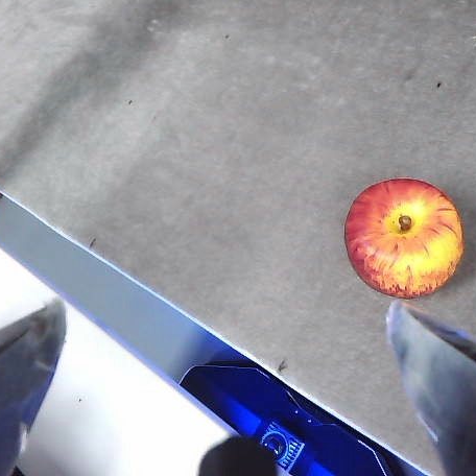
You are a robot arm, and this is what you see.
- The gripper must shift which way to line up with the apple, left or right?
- right
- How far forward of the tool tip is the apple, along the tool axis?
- around 0.140 m
